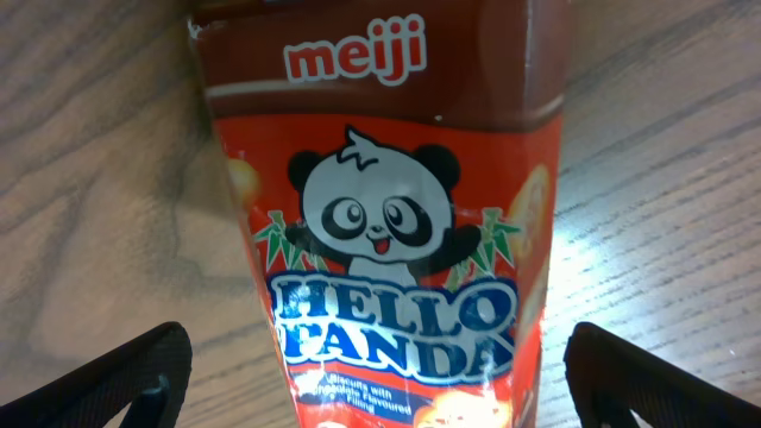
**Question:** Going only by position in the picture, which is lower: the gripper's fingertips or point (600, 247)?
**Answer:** the gripper's fingertips

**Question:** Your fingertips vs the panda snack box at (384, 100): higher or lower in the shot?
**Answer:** lower

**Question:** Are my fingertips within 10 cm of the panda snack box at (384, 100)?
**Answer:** yes

